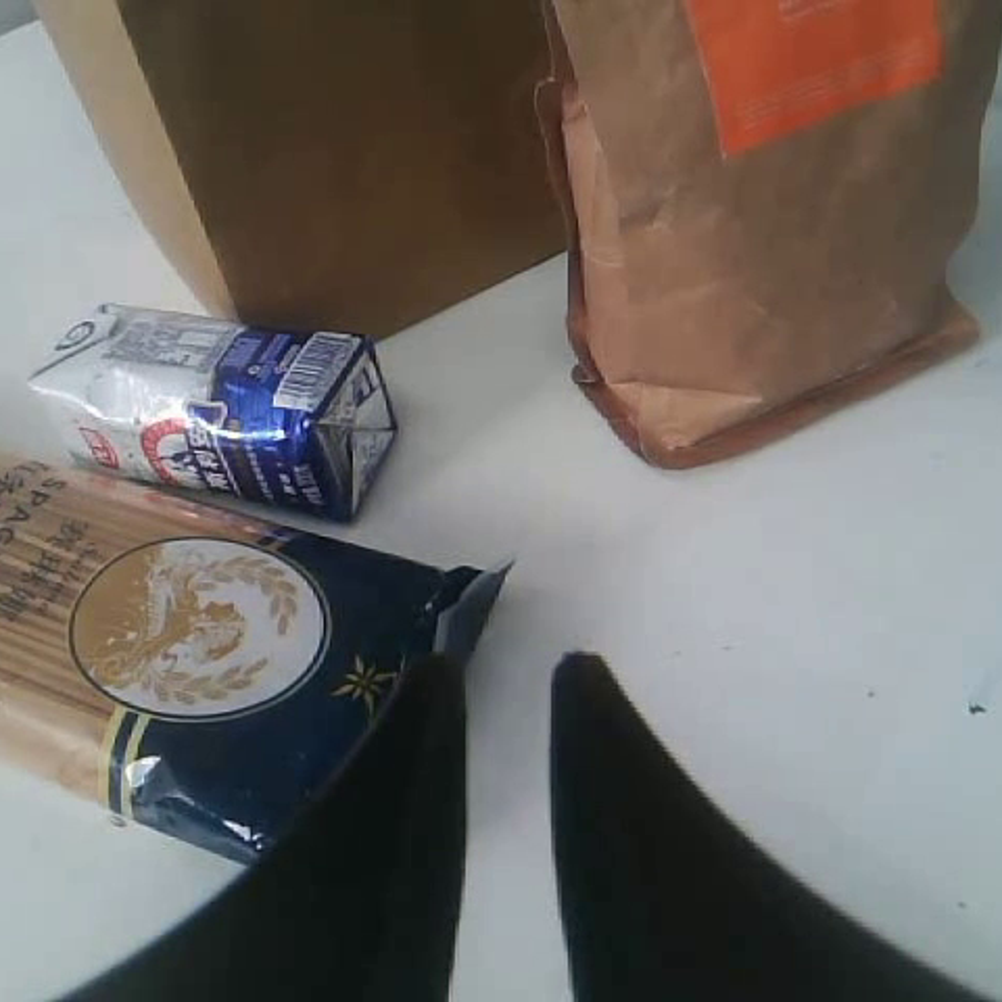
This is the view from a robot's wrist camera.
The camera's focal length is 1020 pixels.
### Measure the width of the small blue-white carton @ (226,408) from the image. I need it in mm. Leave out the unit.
52

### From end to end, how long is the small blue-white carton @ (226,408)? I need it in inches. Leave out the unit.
4

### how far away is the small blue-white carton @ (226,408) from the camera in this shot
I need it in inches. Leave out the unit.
12

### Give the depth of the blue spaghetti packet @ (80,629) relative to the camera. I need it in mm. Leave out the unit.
267

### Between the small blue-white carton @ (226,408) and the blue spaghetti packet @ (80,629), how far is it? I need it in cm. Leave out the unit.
7

